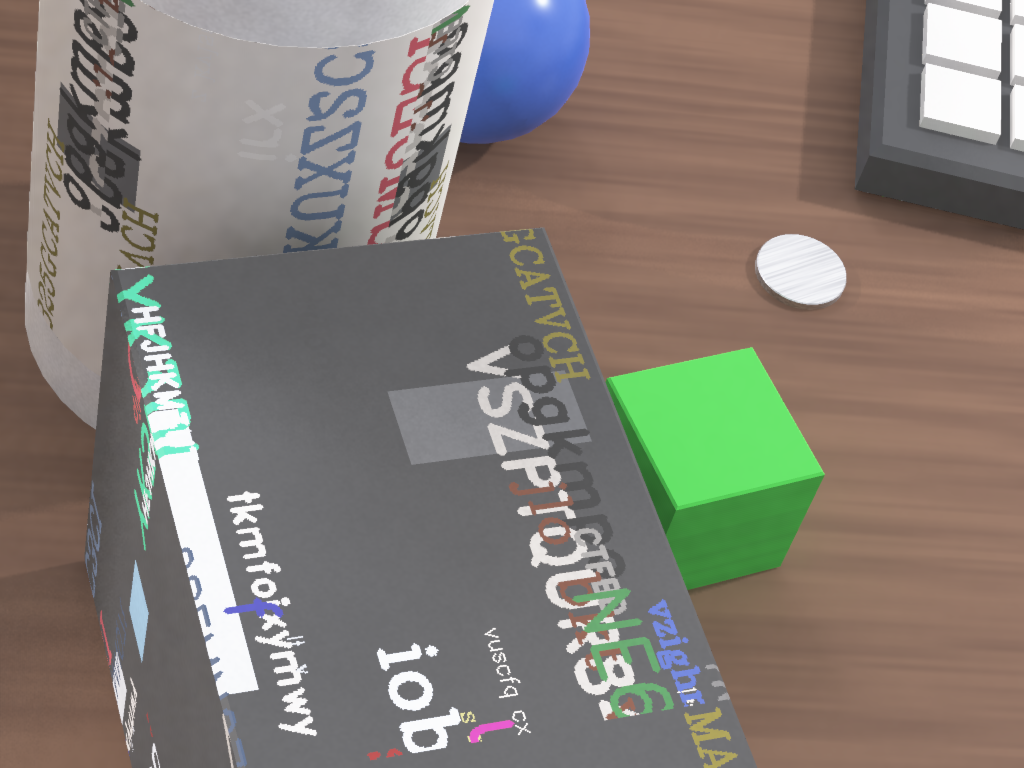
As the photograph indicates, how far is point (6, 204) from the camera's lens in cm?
44.8

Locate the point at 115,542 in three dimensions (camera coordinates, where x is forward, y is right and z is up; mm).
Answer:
(369, -61, -24)

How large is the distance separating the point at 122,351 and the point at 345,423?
1.38 inches

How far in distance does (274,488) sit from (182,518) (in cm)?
1.4

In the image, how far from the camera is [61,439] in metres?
0.417

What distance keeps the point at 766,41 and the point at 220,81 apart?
197mm

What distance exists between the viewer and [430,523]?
0.327 meters

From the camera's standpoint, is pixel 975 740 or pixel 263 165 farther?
pixel 975 740

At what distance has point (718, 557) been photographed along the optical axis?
416mm

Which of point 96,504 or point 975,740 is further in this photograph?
point 975,740

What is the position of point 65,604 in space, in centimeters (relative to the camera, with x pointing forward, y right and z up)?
(39.6, -7.3, -3.6)

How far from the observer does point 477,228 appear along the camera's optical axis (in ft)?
1.530

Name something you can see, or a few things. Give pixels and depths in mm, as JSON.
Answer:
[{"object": "cube", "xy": [718, 462], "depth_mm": 404}]

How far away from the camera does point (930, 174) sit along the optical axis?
1.588 ft

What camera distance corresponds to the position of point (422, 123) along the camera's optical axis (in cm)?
36.8

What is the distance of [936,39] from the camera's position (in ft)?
1.643

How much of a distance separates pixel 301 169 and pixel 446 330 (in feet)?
0.115

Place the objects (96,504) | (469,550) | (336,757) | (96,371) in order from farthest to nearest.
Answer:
1. (96,371)
2. (96,504)
3. (469,550)
4. (336,757)
